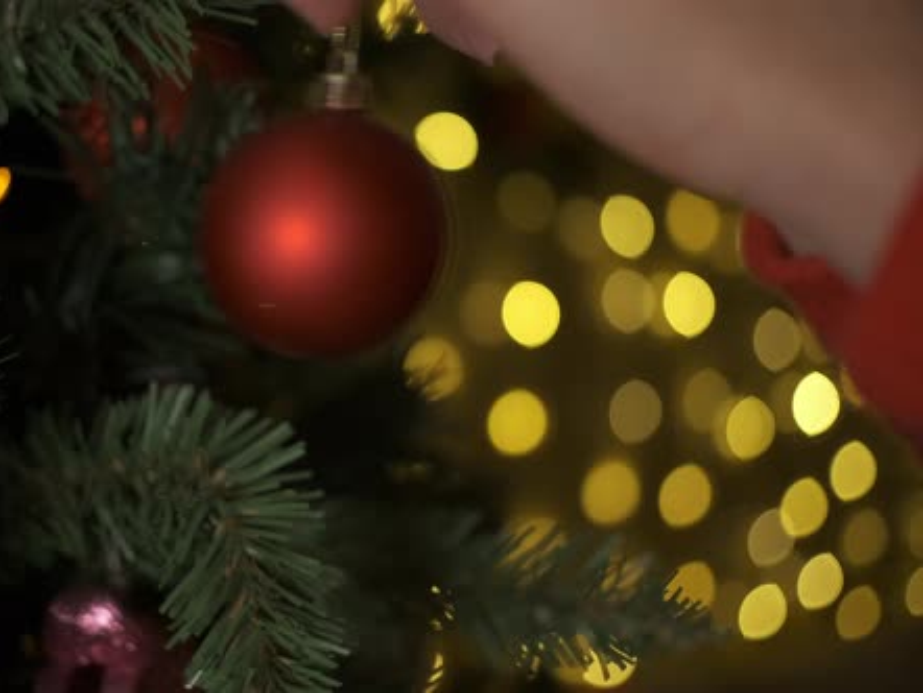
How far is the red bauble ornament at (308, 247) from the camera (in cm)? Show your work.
Edges: (200, 228), (446, 228)
True span ≈ 5.9 cm
Apparent span = 446 - 200 = 246 px
Focal length ≈ 2910 px
Depth = focal length * true span / apparent span = 2910 * 5.9 / 246 = 69.8 cm
